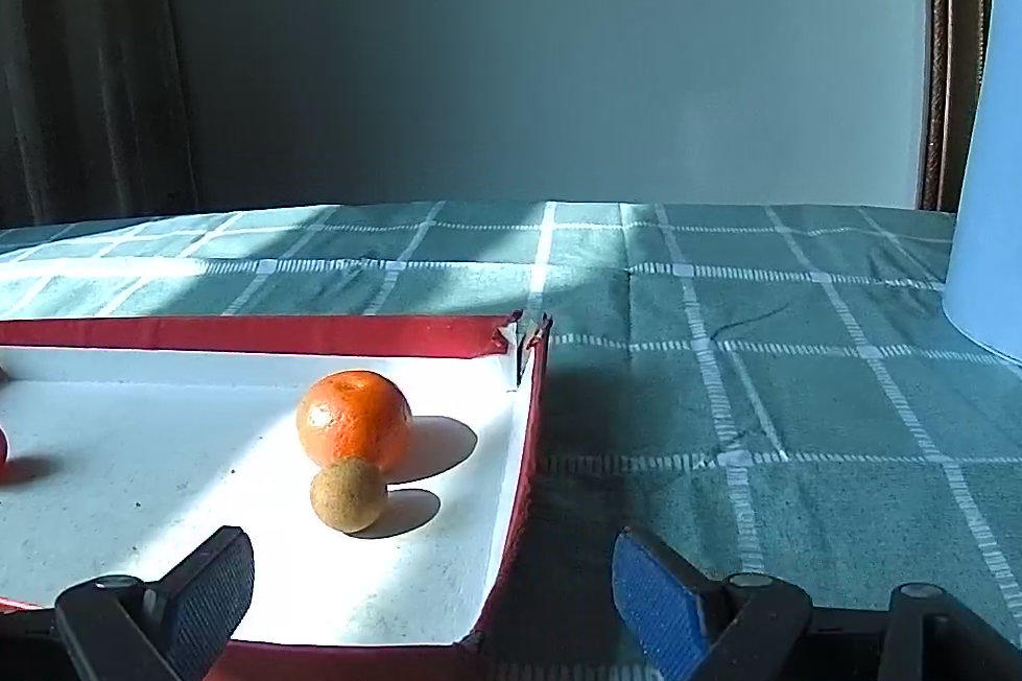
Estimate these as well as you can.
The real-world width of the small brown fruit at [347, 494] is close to 2.6 centimetres.
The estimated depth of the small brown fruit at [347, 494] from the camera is 25.8 centimetres.
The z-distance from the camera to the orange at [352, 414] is 28.2 centimetres.
